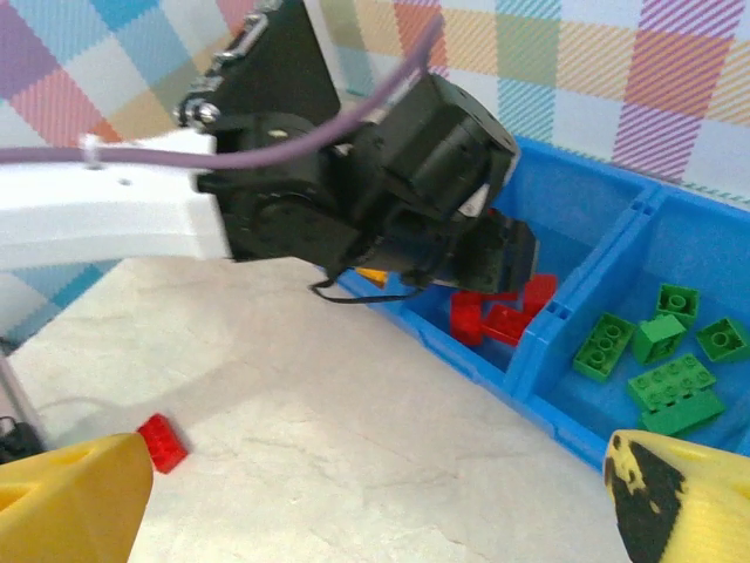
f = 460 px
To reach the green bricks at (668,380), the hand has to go right.
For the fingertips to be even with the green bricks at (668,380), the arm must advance 26.2 cm.
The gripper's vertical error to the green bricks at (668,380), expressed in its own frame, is 18.6 cm down.
